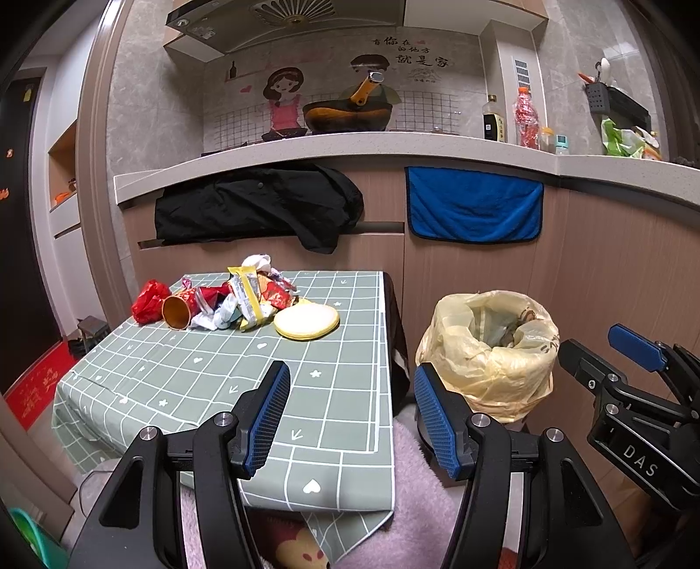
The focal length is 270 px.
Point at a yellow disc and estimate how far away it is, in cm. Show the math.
Pixel: (306, 323)
Opposite edges: (273, 321), (338, 321)
Size in the image = 338 - 273 = 65 px
Real size ~ 10.9 cm
Distance = focal length * real size / size in the image = 270 * 10.9 / 65 = 45.3 cm
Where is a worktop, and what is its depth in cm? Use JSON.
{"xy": [210, 372], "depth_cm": 33.5}
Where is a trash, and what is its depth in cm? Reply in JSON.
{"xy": [228, 300], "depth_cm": 41.2}
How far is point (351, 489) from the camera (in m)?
0.192
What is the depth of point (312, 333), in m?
0.403
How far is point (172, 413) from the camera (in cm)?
25.8
